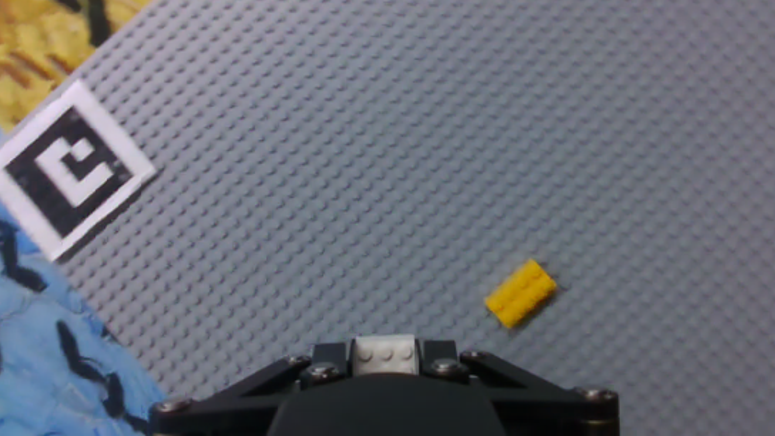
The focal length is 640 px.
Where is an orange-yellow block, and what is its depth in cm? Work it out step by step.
Location: (529, 285)
Edge pixels: (497, 315), (545, 272)
Size in pixels = sqrt((545 - 497)^2 + (315 - 272)^2) = 64 px
Real size ≈ 3.1 cm
Distance = focal length * real size / size in pixels = 640 * 3.1 / 64 = 31.0 cm
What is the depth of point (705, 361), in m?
0.315
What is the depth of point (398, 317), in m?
0.313
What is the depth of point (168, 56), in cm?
31.2
